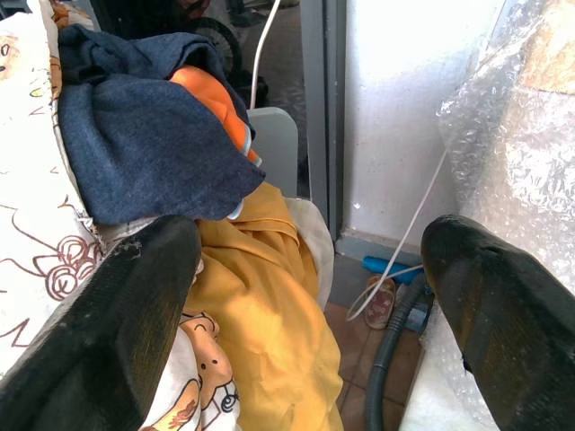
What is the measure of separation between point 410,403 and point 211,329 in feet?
1.332

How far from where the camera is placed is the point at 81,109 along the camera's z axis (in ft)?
0.560

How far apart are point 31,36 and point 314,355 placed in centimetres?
27.1

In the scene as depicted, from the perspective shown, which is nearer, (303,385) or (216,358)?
(216,358)

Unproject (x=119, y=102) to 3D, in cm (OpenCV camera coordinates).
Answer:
(-9.0, -5.7, 18.8)

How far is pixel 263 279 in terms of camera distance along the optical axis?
266 millimetres

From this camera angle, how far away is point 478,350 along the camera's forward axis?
78 millimetres

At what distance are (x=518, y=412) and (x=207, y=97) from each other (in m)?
0.224

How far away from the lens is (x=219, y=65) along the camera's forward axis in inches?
10.62

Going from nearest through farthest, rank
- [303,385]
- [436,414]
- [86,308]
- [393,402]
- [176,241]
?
[86,308] < [176,241] < [303,385] < [436,414] < [393,402]

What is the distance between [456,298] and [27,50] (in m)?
0.248

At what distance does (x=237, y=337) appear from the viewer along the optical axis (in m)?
0.240

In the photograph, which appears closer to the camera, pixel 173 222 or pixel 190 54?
pixel 173 222

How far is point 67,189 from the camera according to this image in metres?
0.167

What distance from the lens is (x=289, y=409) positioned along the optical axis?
25.2 centimetres

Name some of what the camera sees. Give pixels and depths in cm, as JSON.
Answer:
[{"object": "yellow garment", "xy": [256, 314], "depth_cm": 24.4}, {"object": "white printed cloth", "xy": [36, 233], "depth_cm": 15.9}, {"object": "dark blue garment", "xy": [145, 145], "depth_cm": 17.9}]

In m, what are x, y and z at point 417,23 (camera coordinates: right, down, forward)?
(0.231, -0.354, 0.679)

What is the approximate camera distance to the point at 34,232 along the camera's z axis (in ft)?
0.523
